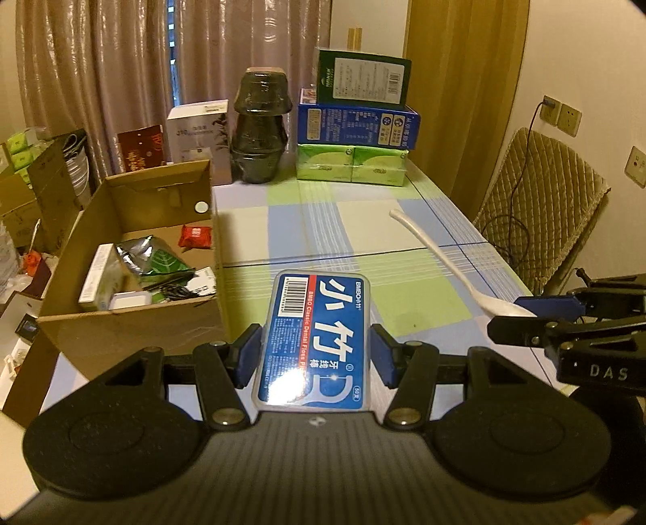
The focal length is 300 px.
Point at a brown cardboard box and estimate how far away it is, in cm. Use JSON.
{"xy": [153, 201], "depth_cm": 50.0}
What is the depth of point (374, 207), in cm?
64.3
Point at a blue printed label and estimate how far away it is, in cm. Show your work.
Pixel: (315, 352)
Opposite edges: (267, 339), (363, 343)
Span in the image = √((363 − 267)² + (343 − 339)²) = 96 px
Real span ≈ 4.6 cm
Depth = focal length × real span ÷ span in the image = 300 × 4.6 ÷ 96 = 14.4 cm
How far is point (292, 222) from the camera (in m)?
0.581
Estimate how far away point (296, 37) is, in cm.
124.5
